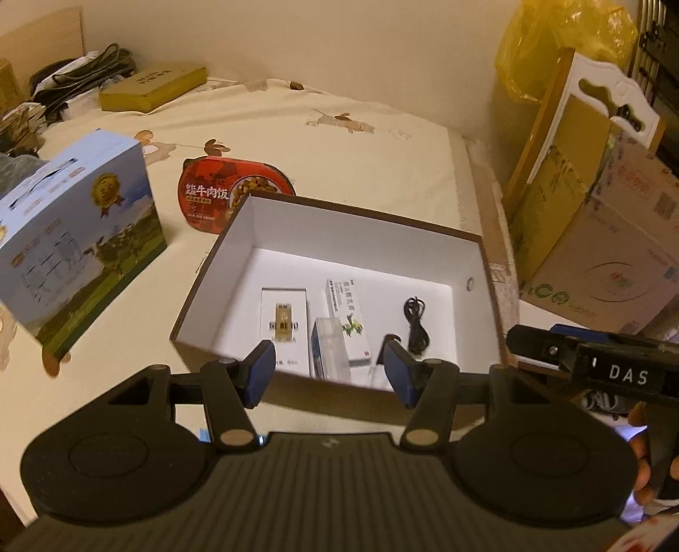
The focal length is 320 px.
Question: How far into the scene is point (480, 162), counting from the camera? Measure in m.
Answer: 0.805 m.

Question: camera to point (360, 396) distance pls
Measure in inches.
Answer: 10.8 in or so.

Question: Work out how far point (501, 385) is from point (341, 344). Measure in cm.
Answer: They're about 29.4 cm apart.

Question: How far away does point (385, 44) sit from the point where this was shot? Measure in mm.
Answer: It's about 821 mm away.

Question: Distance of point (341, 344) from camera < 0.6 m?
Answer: yes

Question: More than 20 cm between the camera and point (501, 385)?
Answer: no

